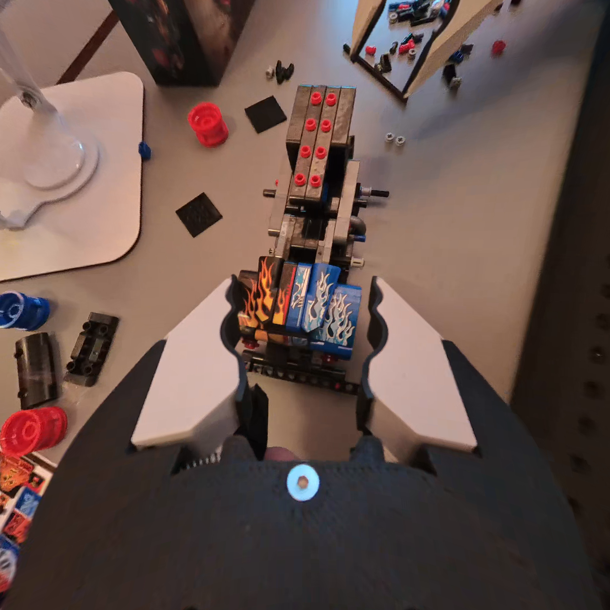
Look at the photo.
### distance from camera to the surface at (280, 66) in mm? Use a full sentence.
The surface at (280, 66) appears at a camera distance of 261 mm.

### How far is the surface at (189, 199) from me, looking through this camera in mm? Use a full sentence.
The depth at the surface at (189, 199) is 238 mm.

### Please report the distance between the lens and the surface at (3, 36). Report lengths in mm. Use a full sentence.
The z-distance from the camera to the surface at (3, 36) is 214 mm.

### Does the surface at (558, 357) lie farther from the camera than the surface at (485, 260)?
no

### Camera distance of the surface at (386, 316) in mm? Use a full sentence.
The surface at (386, 316) sits 101 mm from the camera.

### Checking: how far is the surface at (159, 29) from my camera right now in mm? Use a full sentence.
By my estimate, the surface at (159, 29) is 226 mm from the camera.

